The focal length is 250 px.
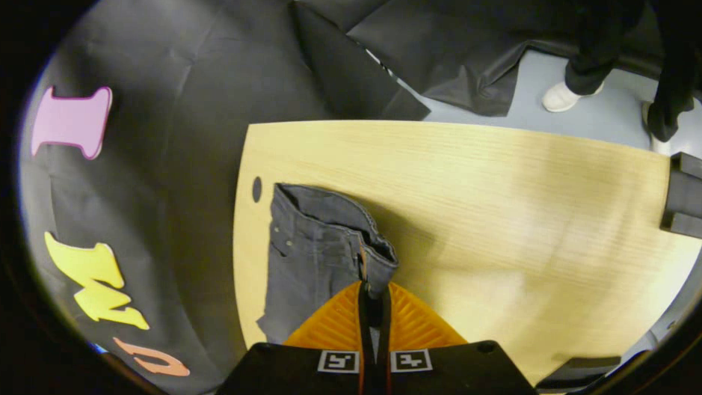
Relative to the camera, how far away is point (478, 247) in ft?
0.48

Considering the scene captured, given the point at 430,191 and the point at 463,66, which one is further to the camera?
the point at 463,66

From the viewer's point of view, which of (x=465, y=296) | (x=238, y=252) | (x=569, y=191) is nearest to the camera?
(x=569, y=191)

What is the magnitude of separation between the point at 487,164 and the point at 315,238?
180mm

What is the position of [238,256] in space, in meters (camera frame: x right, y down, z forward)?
(-0.290, 0.173, 0.554)

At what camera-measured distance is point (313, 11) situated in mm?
472

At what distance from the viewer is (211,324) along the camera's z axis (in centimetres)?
55.2

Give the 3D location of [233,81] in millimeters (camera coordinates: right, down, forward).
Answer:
(-287, -302, 458)

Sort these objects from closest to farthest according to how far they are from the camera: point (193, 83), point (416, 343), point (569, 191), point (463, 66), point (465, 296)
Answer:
point (416, 343) → point (569, 191) → point (465, 296) → point (193, 83) → point (463, 66)

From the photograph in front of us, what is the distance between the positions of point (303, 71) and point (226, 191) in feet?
1.31

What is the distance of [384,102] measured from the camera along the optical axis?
2.965ft

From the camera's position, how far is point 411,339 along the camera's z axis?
3.22 inches

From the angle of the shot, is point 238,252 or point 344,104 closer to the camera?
point 238,252

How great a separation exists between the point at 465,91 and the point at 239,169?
86.9 centimetres

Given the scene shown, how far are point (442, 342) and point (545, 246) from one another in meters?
0.10

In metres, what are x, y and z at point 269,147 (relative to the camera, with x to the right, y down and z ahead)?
(-0.146, -0.098, 0.401)

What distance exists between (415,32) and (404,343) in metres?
0.85

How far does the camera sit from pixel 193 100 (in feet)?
1.36

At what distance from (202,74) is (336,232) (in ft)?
1.69

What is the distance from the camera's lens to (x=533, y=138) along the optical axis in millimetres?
116

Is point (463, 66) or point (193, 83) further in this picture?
point (463, 66)

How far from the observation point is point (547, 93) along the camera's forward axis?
0.56m

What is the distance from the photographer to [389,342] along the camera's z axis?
8.1 centimetres
